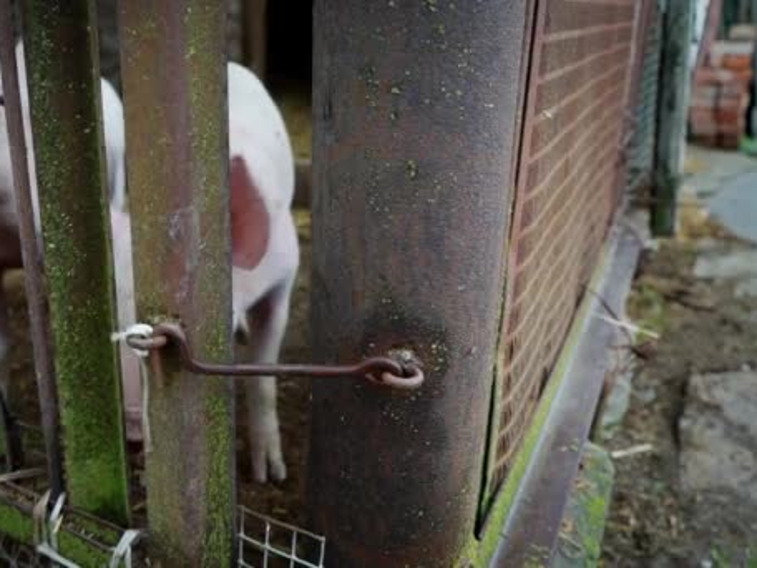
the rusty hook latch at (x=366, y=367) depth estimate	0.792m.
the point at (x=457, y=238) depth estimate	0.800m.
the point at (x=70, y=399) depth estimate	0.874m.
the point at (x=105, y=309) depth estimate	0.854m.
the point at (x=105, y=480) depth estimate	0.893m.
